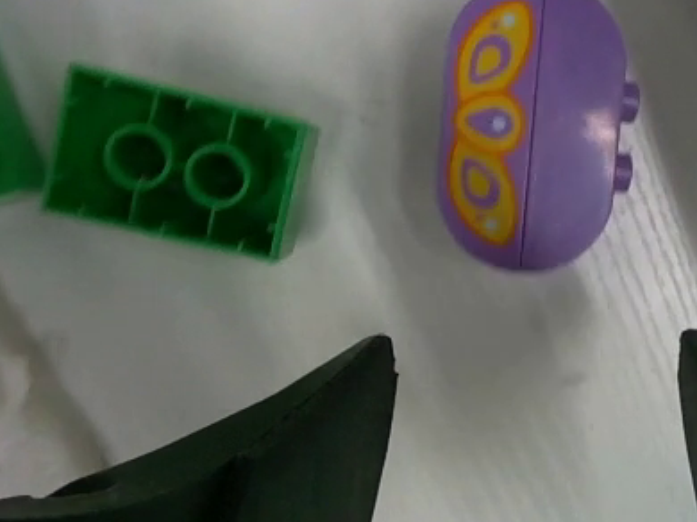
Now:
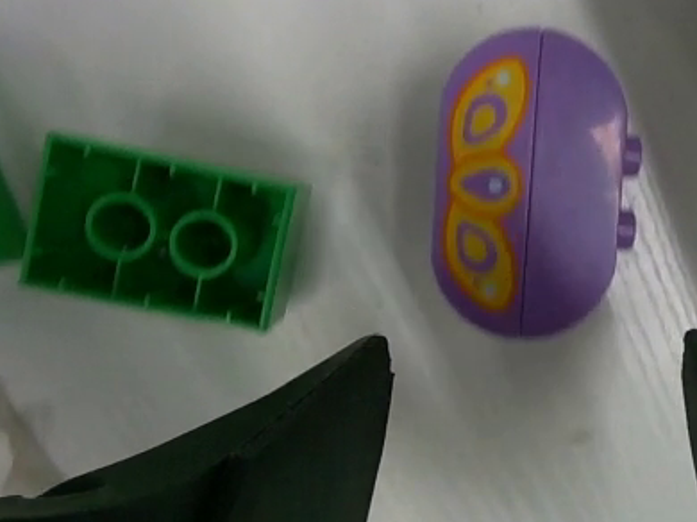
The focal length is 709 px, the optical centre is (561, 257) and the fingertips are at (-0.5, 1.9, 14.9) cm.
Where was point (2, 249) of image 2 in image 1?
[24, 177]
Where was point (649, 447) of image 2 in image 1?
[641, 390]
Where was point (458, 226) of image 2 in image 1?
[463, 162]
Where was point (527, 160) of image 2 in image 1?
[530, 101]
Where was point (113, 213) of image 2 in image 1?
[131, 144]
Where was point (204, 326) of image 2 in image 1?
[217, 255]
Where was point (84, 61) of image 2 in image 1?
[103, 1]
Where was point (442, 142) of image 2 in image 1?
[448, 80]
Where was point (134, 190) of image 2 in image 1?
[151, 122]
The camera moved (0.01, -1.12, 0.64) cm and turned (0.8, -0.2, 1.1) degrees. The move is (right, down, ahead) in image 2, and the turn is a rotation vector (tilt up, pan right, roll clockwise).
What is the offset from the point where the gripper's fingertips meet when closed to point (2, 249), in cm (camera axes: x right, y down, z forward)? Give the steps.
Match in image 1: (24, 177)
Lens distortion: small
Without the rotation = (24, 177) rotated by (-0.8, 0.2, -1.1) degrees = (27, 197)
Parallax in y = 197 - 249 = -52 px
Pixels from centre = 197 - 257 = -60 px
Depth = (focal length * move down - pixels from centre * move ahead) / parallax = (709 * (-1.12) - (-60) * 0.64) / (-52) = (-794.08 - (-38.4)) / (-52) = -755.68 / (-52) = 14.5 cm
Right of the camera: about -11.6 cm
Down from the camera: about -0.2 cm
From the fingertips = (right, down, depth) - fingertips = (-11.6, -0.2, 14.5) - (-0.5, 1.9, 14.9) = (-11.1, -2.1, -0.4) cm
Between the fingers? no
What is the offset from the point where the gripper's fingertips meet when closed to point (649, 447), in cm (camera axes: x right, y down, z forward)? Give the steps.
Match in image 1: (641, 390)
Lens distortion: small
Without the rotation = (641, 390) rotated by (-0.8, 0.2, -1.1) degrees = (646, 399)
Parallax in y = 399 - 447 = -48 px
Pixels from centre = 399 - 257 = 142 px
Depth = (focal length * move down - pixels from centre * move ahead) / parallax = (709 * (-1.12) - 142 * 0.64) / (-48) = (-794.08 - 90.88) / (-48) = -884.96 / (-48) = 18.4 cm
Right of the camera = (x - centre x) * depth / focal length = (649 - 561) * 18.4 / 709 = 2.3 cm
Down from the camera = (y - centre y) * depth / focal length = (447 - 257) * 18.4 / 709 = 4.9 cm
From the fingertips = (right, down, depth) - fingertips = (2.3, 4.9, 18.4) - (-0.5, 1.9, 14.9) = (2.8, 3.0, 3.5) cm
Between the fingers? no
